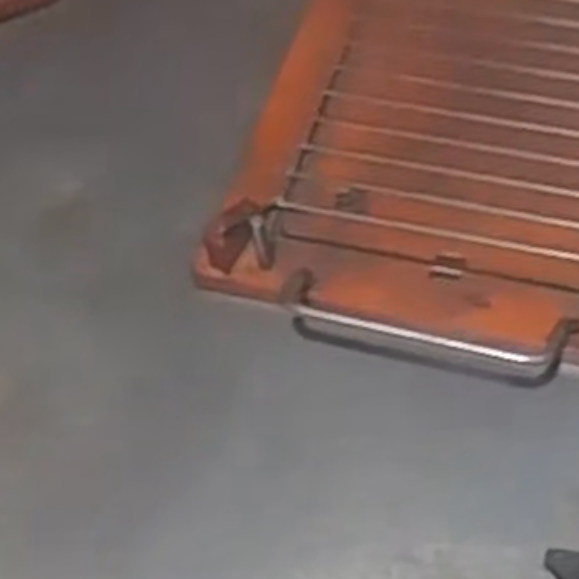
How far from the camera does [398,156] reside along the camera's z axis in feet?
2.110

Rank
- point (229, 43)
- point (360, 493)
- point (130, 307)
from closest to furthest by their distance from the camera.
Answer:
1. point (360, 493)
2. point (130, 307)
3. point (229, 43)

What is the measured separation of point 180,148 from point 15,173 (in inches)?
3.47

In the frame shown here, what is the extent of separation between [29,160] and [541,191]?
0.272 metres

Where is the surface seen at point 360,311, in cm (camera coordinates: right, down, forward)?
(3.4, 1.0, 58.5)

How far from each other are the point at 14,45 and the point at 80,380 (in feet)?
0.785

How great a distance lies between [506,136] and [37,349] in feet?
0.861

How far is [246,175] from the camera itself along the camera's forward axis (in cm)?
64.4

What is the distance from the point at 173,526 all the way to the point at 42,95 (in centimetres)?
27.7

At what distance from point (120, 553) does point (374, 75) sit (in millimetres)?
298

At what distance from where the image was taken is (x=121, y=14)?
2.392 ft

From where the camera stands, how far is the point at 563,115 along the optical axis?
64.7 centimetres

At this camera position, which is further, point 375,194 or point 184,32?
point 184,32

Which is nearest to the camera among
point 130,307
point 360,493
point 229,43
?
point 360,493

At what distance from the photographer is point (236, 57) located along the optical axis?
69.5cm

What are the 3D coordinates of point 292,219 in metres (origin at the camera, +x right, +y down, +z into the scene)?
(0.002, -0.035, 0.623)

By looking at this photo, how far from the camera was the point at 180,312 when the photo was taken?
60.1cm

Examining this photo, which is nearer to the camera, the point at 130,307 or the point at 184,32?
the point at 130,307

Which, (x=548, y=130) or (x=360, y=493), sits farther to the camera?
(x=548, y=130)

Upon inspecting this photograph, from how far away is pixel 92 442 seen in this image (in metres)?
0.566

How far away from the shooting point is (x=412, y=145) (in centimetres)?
64.8

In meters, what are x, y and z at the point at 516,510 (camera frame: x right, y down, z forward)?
(0.100, 0.097, 0.534)

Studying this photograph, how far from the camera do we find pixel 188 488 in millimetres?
552
